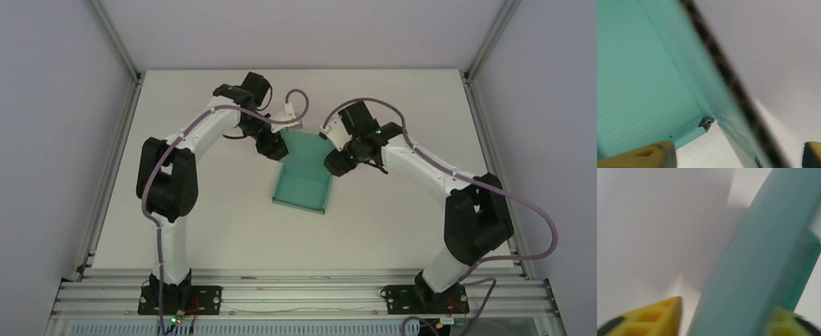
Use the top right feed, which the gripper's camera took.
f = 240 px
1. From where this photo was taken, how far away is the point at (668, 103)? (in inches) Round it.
8
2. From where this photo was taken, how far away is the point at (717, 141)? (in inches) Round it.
8
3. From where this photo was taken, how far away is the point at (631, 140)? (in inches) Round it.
8
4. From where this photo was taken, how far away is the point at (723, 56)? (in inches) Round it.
8
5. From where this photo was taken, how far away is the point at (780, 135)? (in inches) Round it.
8
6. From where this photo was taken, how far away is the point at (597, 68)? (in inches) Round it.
8
